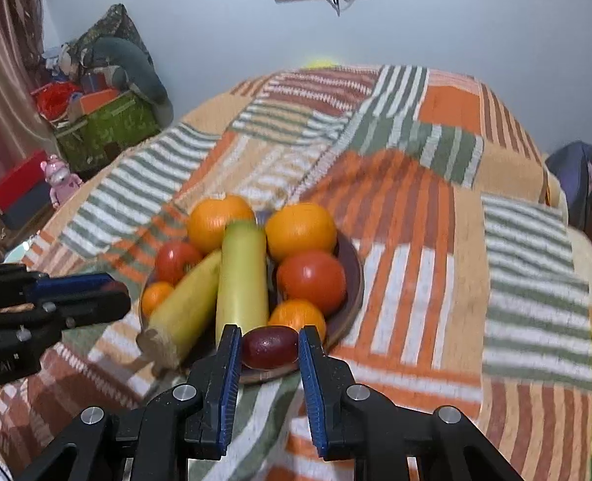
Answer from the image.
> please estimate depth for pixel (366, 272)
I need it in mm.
247
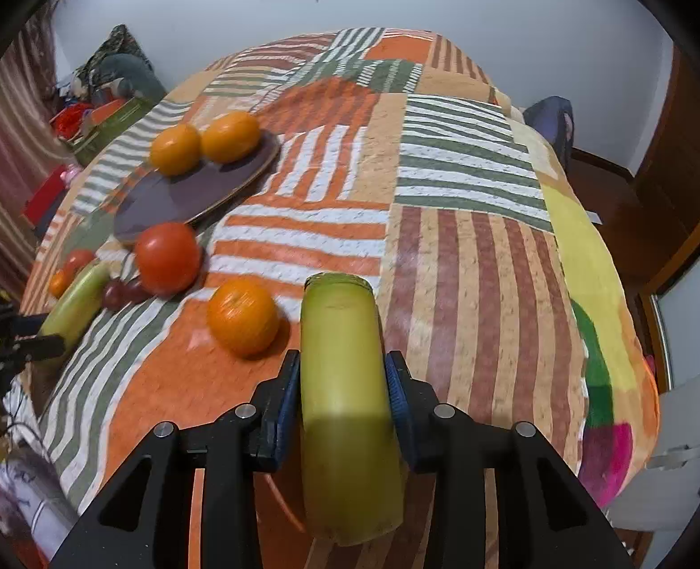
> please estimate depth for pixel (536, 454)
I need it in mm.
52
